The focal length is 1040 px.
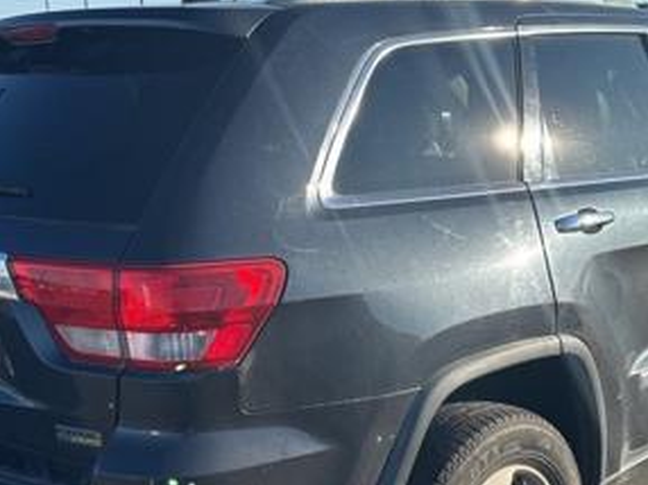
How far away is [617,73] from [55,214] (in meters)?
1.88

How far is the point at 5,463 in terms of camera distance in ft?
8.00

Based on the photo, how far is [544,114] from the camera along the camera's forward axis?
9.81ft

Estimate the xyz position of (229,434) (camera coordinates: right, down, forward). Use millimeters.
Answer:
(-195, 398, 2152)

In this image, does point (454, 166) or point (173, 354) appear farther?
point (454, 166)

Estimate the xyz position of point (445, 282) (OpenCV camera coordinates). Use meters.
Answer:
(0.29, 0.10, 2.48)

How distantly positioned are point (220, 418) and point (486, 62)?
131cm

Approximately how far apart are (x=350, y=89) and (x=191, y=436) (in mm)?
916

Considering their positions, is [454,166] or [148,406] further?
[454,166]

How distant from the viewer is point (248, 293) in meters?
2.18

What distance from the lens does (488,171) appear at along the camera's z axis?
277 centimetres

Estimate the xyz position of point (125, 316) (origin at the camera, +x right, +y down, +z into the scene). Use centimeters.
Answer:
(-41, 15, 214)

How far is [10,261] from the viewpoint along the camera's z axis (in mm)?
2283

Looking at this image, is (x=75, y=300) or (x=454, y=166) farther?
(x=454, y=166)

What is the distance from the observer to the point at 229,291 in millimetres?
2166

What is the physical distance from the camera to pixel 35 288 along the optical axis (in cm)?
224

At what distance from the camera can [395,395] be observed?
2.36 meters

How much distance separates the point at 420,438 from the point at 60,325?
33.8 inches

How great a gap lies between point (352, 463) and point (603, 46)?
5.55 ft

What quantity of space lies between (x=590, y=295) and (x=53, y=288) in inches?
57.4

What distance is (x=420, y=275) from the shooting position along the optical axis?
2.44m
